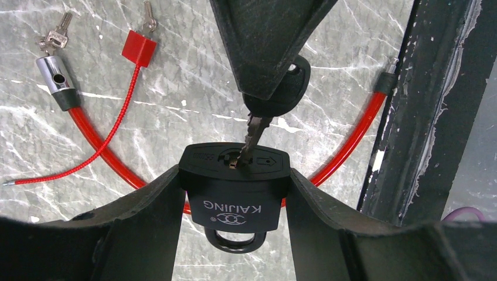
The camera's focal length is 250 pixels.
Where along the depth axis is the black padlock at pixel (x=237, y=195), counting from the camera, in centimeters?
12.6cm
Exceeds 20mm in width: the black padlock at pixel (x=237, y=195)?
Yep
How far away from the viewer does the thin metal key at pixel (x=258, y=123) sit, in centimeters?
11.1cm
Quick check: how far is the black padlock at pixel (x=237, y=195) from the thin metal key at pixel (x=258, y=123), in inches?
1.5in
